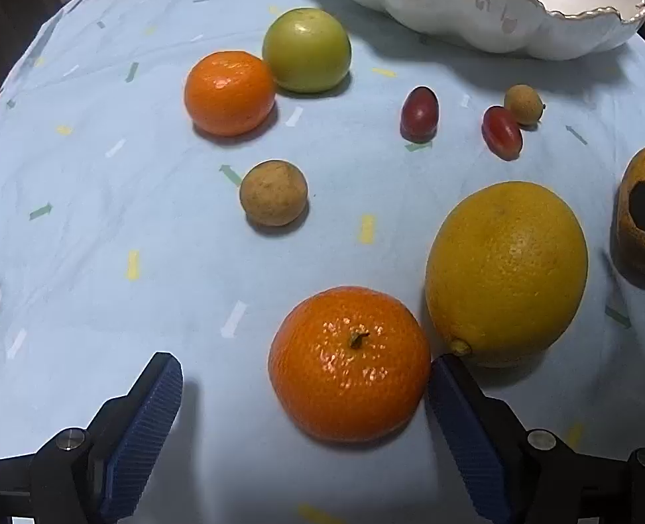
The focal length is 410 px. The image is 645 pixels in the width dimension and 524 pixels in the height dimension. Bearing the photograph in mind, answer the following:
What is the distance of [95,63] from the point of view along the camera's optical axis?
0.756 ft

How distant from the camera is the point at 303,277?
0.153 metres

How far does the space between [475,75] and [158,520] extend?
0.889ft

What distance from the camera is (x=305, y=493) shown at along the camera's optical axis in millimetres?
113

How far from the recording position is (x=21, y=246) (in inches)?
6.23

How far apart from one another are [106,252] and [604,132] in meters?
0.277

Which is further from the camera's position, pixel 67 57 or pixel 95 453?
pixel 67 57

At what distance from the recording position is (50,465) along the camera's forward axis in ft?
0.197

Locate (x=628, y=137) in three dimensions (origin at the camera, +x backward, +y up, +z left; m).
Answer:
(-0.193, 0.076, -0.192)

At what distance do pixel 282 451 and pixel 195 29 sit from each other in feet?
0.893

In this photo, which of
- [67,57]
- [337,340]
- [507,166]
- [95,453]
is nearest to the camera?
[95,453]

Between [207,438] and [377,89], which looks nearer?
[207,438]

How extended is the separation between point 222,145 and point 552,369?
17.5cm

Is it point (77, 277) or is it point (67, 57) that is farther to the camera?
point (67, 57)

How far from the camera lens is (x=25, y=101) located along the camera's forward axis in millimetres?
211

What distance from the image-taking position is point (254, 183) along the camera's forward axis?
149mm

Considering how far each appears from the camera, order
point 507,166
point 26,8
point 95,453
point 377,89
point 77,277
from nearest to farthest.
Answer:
point 95,453 → point 77,277 → point 507,166 → point 377,89 → point 26,8

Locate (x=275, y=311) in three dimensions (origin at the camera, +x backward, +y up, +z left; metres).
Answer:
(-0.145, -0.018, 0.017)

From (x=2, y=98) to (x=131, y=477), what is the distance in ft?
0.960

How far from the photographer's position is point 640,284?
0.479ft

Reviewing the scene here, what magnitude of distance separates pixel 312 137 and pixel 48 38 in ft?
0.921

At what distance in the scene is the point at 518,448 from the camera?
0.071 metres

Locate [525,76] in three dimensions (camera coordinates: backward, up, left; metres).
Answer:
(-0.218, 0.118, -0.131)
